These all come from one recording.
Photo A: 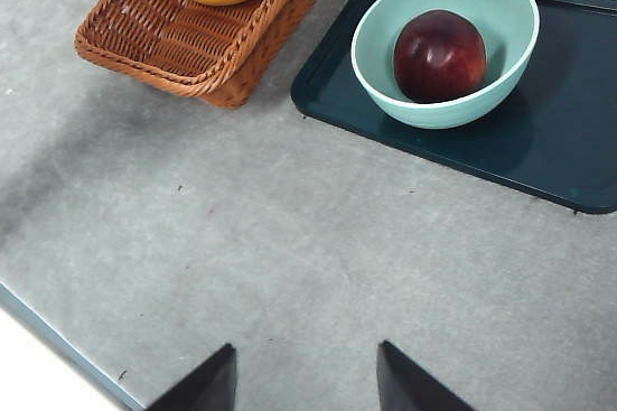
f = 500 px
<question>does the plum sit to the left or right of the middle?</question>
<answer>right</answer>
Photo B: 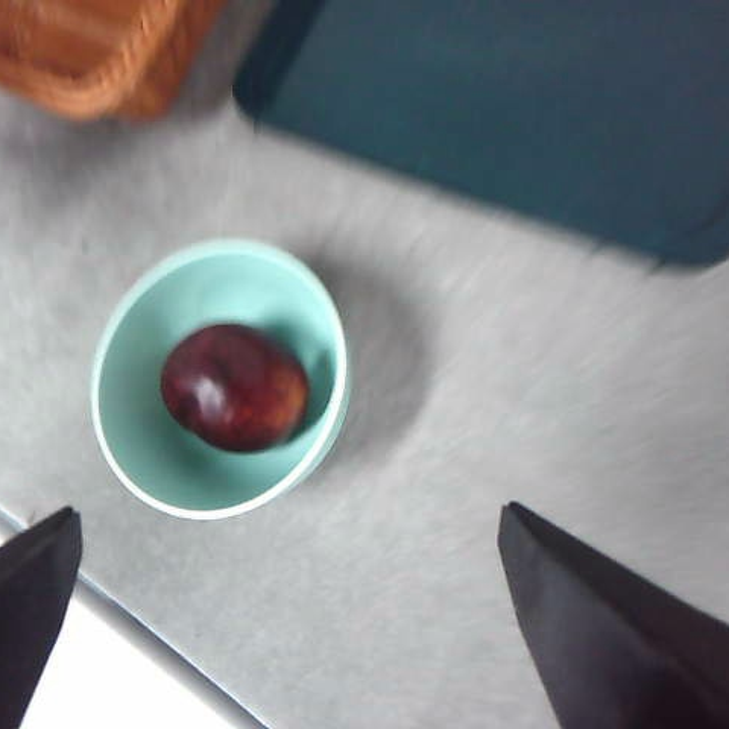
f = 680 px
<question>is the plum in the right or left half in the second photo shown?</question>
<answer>left</answer>
